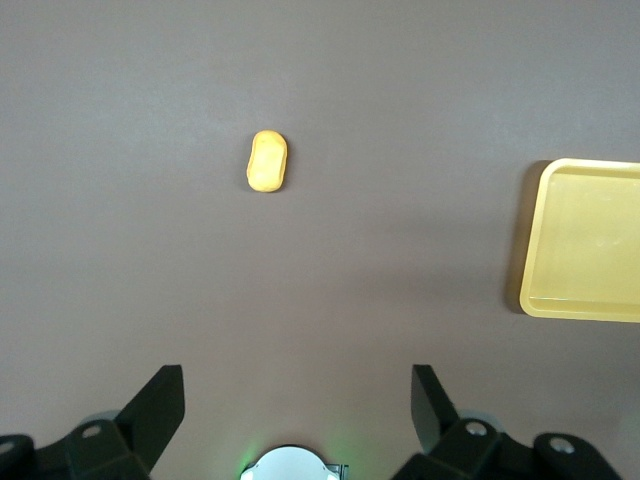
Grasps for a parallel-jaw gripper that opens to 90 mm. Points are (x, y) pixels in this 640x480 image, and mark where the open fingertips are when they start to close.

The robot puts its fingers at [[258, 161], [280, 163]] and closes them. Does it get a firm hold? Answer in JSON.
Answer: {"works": false, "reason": "too_narrow"}

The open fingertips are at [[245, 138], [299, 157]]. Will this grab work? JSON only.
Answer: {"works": true}

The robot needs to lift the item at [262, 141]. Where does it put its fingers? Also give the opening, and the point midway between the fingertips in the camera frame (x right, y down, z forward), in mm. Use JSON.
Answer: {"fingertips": [[246, 157], [292, 167]], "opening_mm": 73, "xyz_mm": [-83, -127, 603]}

